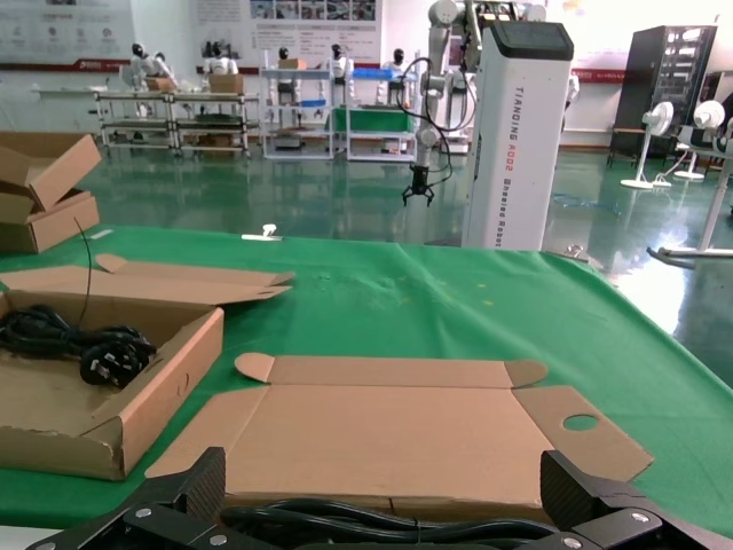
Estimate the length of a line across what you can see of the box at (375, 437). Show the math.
True size ≈ 34.0 cm
Edges: (182, 432), (637, 444)
Apparent size = √((637 − 182)² + (444 − 432)²) = 455 px
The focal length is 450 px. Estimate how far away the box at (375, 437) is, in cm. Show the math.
Distance from the camera = focal length × true size / apparent size = 450 × 34.0 / 455 = 33.6 cm
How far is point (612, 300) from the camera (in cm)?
60.1
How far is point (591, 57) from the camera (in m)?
5.231
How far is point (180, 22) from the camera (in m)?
5.638
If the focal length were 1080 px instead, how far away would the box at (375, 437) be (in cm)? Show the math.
Distance from the camera = focal length × true size / apparent size = 1080 × 34.0 / 455 = 80.7 cm
